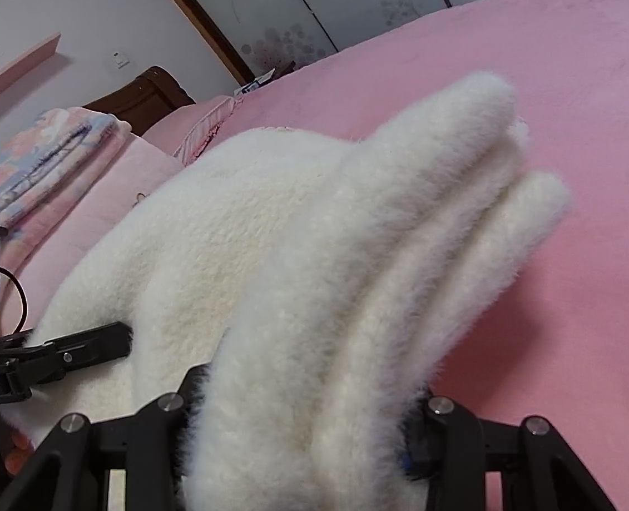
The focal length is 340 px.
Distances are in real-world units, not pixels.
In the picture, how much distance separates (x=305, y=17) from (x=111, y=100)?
113.4cm

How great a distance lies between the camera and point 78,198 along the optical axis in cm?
61.3

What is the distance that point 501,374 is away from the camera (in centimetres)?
18.5

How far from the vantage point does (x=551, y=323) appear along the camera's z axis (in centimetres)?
18.4

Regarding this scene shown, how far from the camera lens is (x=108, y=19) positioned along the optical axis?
122.0 cm

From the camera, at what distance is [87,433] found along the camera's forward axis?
0.200 ft

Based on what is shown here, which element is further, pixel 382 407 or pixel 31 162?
pixel 31 162

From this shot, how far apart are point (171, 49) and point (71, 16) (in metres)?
0.65

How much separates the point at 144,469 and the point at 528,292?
0.797 feet

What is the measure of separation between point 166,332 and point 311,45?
2.01 m

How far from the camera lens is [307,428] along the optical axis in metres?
0.08

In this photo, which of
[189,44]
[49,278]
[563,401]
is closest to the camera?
[563,401]

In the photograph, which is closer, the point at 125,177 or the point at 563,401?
the point at 563,401

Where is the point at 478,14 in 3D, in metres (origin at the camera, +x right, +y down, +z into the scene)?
(0.447, -0.643, 0.664)

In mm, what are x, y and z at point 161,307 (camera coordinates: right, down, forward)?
(-71, 25, 146)

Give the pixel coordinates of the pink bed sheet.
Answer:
[610,199]

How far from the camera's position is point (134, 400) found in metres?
0.13

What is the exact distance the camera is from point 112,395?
5.51 inches
